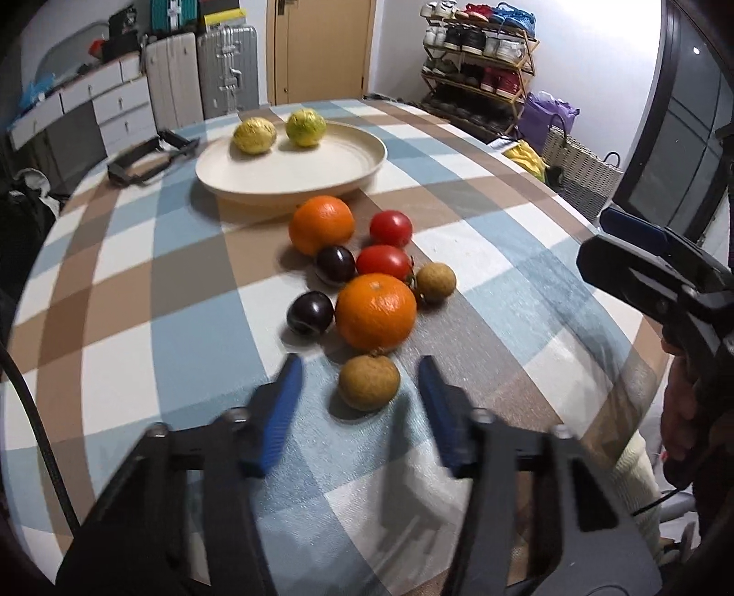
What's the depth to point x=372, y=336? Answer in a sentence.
I'd estimate 14.3cm.

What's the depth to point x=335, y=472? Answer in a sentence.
I'd estimate 11.9cm.

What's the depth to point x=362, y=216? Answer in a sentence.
I'd estimate 25.8cm.

